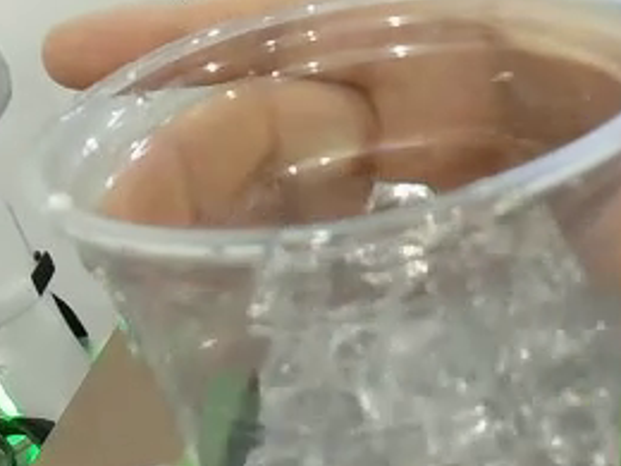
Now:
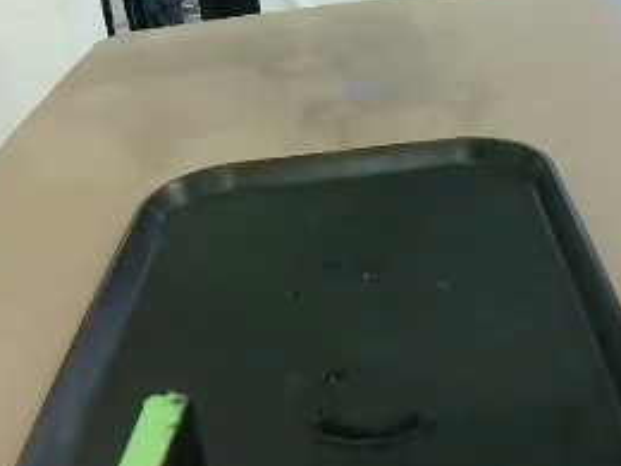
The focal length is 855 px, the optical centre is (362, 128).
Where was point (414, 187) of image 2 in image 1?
out of view
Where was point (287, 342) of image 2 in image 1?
out of view
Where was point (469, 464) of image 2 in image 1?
out of view
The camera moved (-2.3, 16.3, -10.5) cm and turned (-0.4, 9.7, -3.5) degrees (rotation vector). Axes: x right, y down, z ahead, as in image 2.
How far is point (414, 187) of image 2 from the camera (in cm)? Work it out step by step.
Same point in image 1: out of view, so can't triangulate
Depth ≈ 54.5 cm
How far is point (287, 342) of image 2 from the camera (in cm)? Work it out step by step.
Same point in image 1: out of view, so can't triangulate
Depth ≈ 40.7 cm
